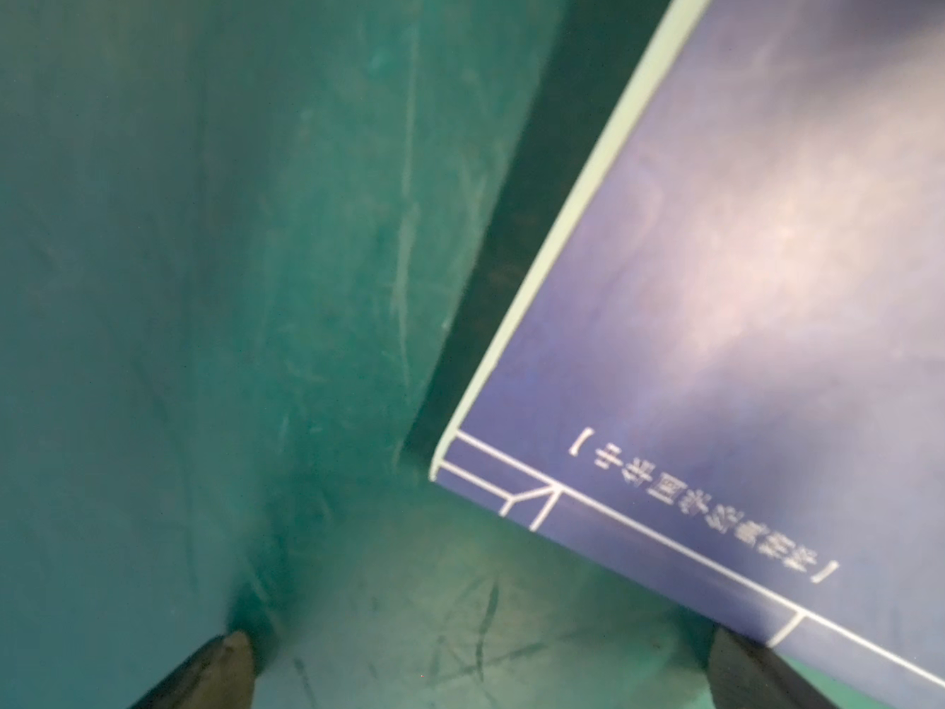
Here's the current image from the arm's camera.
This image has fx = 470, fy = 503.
For alignment with the blue cover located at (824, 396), what lateral step should the arm take?
=> 5 centimetres right
Depth estimate for the blue cover, please.
=> 7 centimetres
